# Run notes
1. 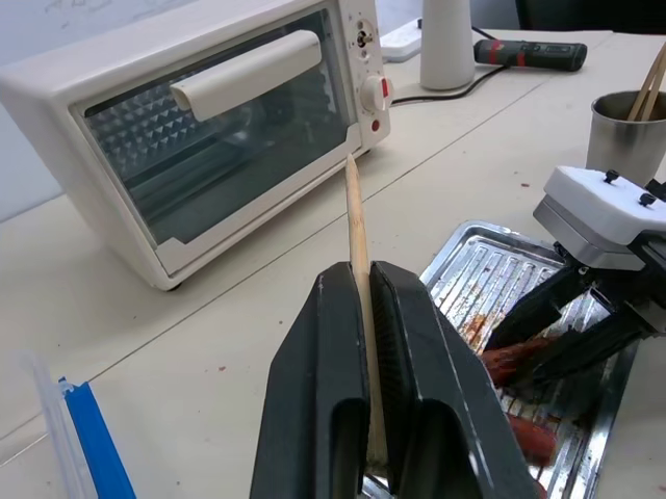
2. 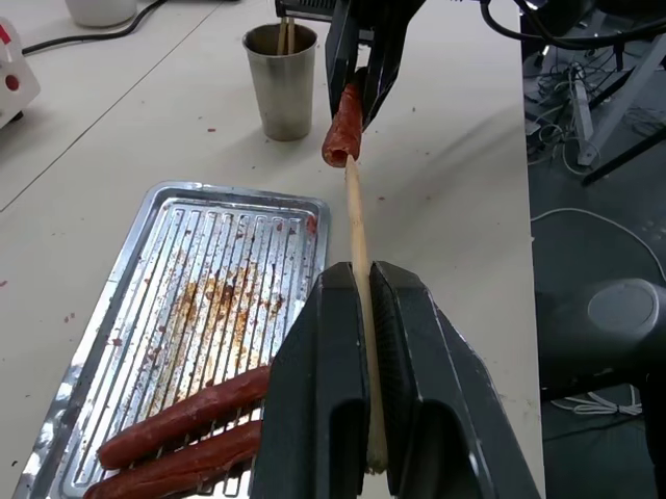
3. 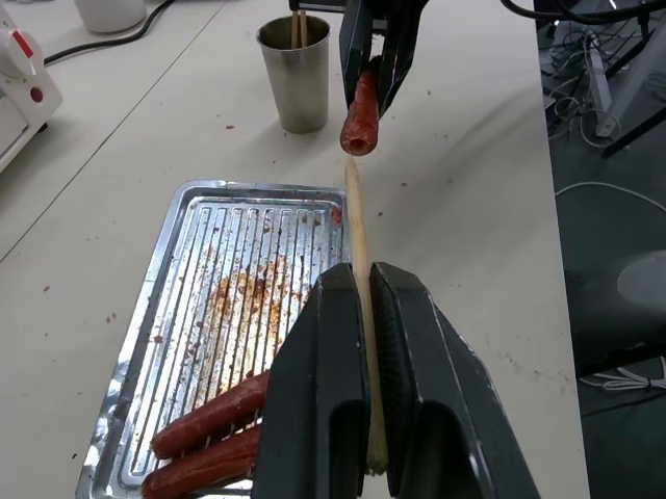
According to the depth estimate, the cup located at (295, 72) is 33.2 cm from the camera.
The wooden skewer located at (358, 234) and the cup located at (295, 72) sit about 25.7 cm from each other.
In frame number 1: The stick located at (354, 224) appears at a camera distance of 12.7 cm.
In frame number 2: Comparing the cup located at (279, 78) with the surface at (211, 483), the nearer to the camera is the surface at (211, 483).
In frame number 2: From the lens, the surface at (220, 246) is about 29.7 cm away.
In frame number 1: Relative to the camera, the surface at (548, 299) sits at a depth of 24.4 cm.
